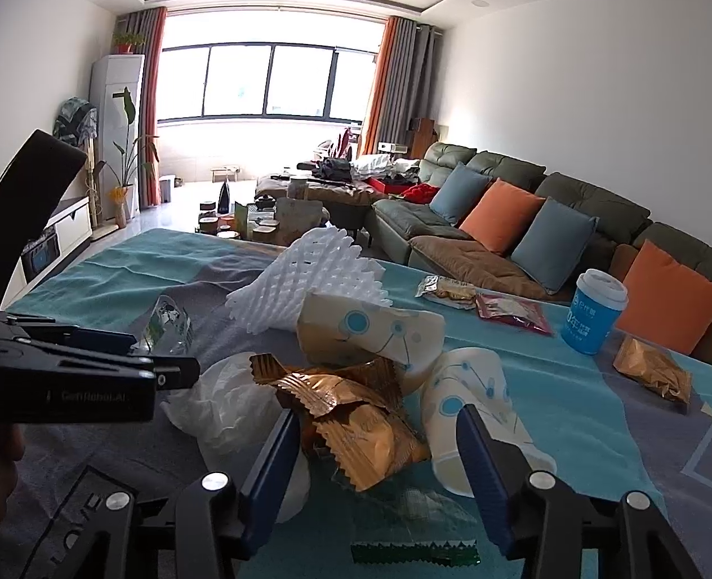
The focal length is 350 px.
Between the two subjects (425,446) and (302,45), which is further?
(302,45)

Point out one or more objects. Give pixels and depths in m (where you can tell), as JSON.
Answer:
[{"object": "blue lidded cup", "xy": [593, 312], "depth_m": 0.287}, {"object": "crumpled gold wrapper", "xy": [356, 408], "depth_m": 0.127}, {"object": "white foam net", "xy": [311, 278]}, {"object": "green-edged clear wrapper", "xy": [413, 538]}]

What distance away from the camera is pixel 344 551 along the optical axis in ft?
0.40

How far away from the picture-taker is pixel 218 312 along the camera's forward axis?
11.25 inches

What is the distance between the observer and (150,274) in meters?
0.33

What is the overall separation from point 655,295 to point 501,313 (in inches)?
41.45

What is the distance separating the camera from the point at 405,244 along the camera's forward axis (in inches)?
74.67

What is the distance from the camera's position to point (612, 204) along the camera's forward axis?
4.244 ft

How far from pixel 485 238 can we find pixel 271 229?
122.4 centimetres

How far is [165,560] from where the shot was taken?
0.336 feet

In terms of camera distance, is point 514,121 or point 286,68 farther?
point 286,68

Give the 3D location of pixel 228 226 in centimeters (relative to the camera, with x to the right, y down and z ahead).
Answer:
(-47.3, -24.3, 122.1)

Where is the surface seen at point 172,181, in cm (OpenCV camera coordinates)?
(-224.8, -137.4, 369.2)

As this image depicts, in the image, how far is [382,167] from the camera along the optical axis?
302.5 centimetres

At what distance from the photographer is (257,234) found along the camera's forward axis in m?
1.05

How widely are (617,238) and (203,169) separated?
5.03m

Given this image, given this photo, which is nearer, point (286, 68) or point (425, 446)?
point (425, 446)

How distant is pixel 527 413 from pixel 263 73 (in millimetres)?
5382
